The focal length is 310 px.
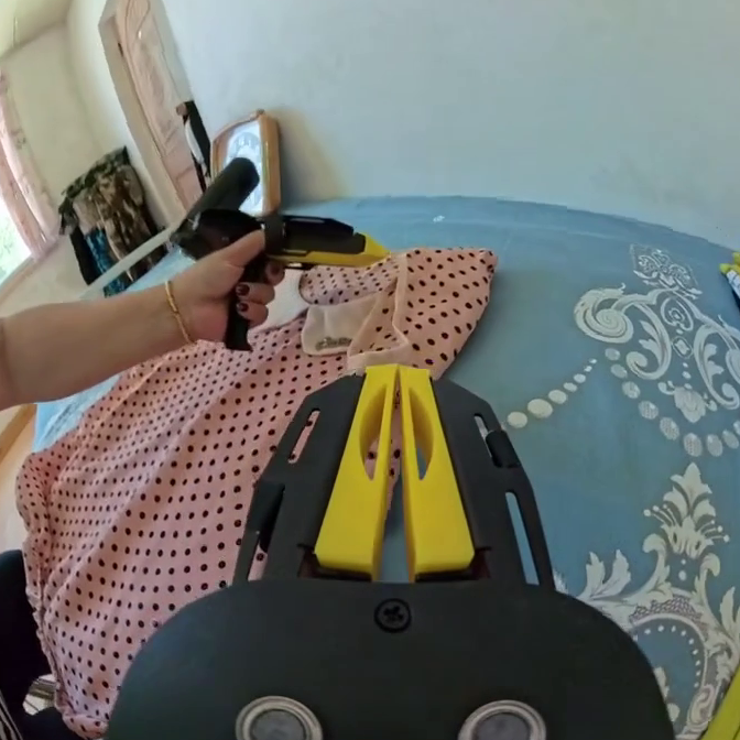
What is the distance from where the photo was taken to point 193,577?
181 mm

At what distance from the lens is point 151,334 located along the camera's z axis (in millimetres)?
227

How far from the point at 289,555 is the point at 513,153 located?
650mm

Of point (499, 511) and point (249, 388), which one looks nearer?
point (499, 511)

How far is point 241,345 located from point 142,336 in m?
0.090

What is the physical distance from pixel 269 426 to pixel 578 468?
9.72 inches

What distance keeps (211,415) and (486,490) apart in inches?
11.30

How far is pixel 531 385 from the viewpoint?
0.758 feet

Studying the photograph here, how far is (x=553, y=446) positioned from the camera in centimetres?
19.0

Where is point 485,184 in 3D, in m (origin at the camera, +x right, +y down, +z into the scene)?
(0.223, -0.370, 0.527)

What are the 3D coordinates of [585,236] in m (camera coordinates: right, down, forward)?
(0.317, -0.202, 0.368)

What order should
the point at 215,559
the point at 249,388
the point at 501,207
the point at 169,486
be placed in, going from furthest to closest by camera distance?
1. the point at 501,207
2. the point at 249,388
3. the point at 169,486
4. the point at 215,559

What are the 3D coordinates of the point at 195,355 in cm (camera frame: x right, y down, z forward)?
(-23.9, -2.1, 38.8)

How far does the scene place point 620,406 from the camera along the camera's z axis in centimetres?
19.2

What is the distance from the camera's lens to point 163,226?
1720 mm

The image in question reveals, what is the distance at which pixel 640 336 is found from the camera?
9.03 inches

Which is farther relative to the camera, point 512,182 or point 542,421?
point 512,182

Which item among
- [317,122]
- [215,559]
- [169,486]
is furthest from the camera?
[317,122]

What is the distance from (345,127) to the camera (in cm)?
61.0

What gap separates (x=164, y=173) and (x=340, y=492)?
225.0cm

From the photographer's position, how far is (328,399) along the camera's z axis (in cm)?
10.1

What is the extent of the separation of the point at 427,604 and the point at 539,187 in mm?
640

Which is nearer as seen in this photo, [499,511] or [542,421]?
[499,511]
